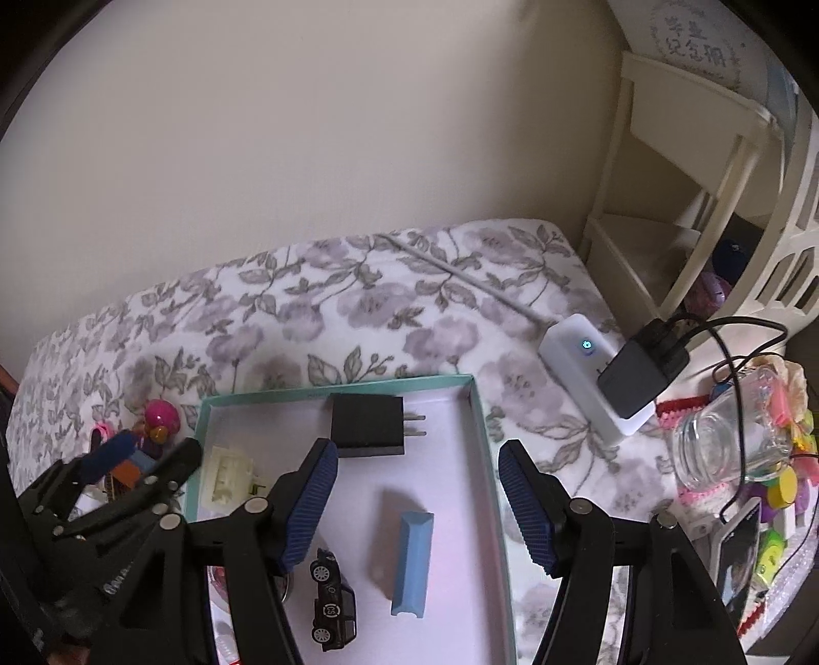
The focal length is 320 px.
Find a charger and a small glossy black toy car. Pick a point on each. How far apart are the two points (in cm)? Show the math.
Charger: at (366, 425), depth ≈ 21.4 cm
Small glossy black toy car: at (331, 601), depth ≈ 14.6 cm
Difference in the image plane ≈ 10.4 cm
Depth difference = 21.4 - 14.6 = 6.8 cm
Straight-line distance = √(difference in the image plane² + depth difference²) = √(10.4² + 6.8²) = 12.4 cm
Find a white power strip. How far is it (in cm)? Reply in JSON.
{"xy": [589, 374], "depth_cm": 22.7}
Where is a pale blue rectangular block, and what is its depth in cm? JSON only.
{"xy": [412, 563], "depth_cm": 15.0}
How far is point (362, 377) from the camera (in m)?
0.269
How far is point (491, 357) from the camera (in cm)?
27.3
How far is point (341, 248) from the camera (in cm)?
36.7
